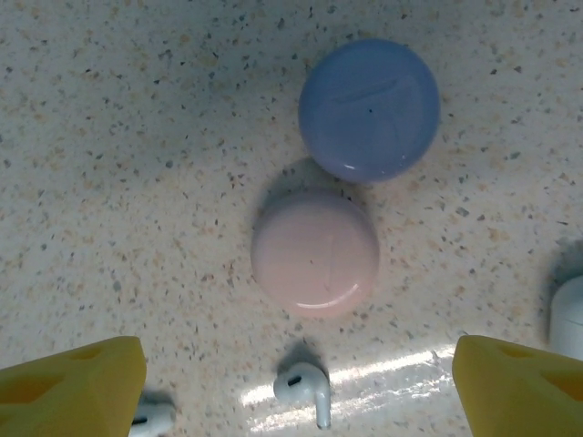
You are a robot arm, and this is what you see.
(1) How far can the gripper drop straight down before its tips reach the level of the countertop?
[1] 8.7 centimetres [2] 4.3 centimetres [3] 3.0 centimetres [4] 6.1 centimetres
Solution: 4
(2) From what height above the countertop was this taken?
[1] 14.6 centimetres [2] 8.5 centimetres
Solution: 1
